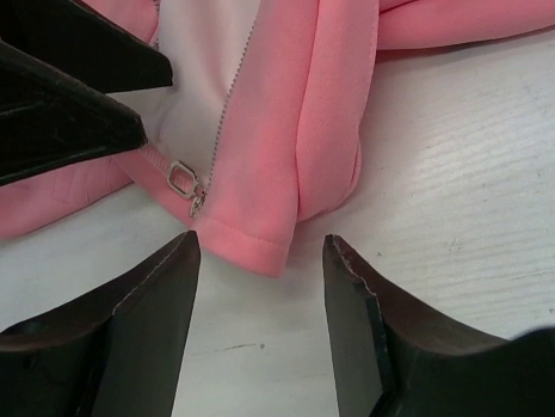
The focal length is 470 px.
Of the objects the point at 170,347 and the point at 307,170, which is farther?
the point at 307,170

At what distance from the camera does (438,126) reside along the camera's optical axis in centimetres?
22.3

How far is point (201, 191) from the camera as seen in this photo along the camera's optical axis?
25.8cm

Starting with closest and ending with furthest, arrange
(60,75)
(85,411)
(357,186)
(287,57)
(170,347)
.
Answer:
(85,411)
(170,347)
(60,75)
(287,57)
(357,186)

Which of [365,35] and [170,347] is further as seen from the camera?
[365,35]

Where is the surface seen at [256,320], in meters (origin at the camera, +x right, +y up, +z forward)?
(-0.011, -0.056, 0.236)

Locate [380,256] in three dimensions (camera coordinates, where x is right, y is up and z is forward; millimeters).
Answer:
(48, -22, 218)

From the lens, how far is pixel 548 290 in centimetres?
18.4

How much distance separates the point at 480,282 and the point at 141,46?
0.191m

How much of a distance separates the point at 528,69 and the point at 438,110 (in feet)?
0.141

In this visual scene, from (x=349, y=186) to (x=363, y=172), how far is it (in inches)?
0.84

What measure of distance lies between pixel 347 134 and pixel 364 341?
4.98 inches

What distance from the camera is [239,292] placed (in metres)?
0.245

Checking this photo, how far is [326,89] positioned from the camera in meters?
0.185

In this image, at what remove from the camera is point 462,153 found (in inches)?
8.43

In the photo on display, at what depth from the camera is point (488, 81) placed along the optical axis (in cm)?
21.8

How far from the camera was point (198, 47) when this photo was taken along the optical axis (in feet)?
0.798
